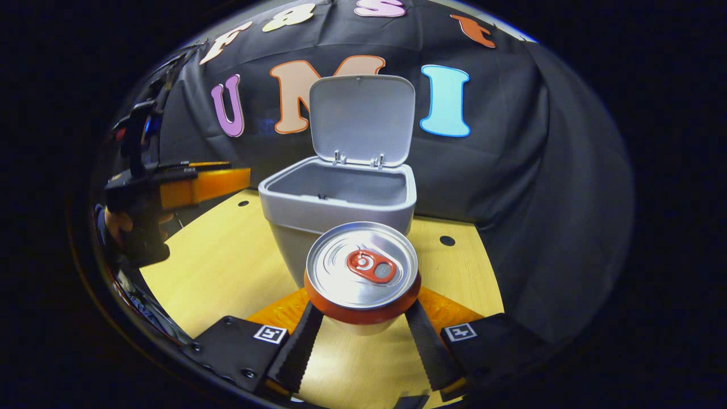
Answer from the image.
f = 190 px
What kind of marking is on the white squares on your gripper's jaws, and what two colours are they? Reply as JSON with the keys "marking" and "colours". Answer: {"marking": "square fiducial tag pattern", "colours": ["black", "white"]}
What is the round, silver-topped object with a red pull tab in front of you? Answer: A drink can
I need to know which is nearer the camera, pixel column 402, row 208 or pixel column 372, row 180. Answer: The nearer one is pixel column 402, row 208.
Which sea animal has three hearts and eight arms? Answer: An octopus has three hearts and eight arms.
The wooden tabletop at column 228, row 266 vs the can at column 361, row 274: is the first one nearer the camera? True or false? Answer: false
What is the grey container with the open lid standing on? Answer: It is standing on a light wooden table.
In three-dimensional space, how far apart are pixel column 365, row 278 and the wooden tabletop at column 228, row 266? Answer: Somewhere around 19.4 inches.
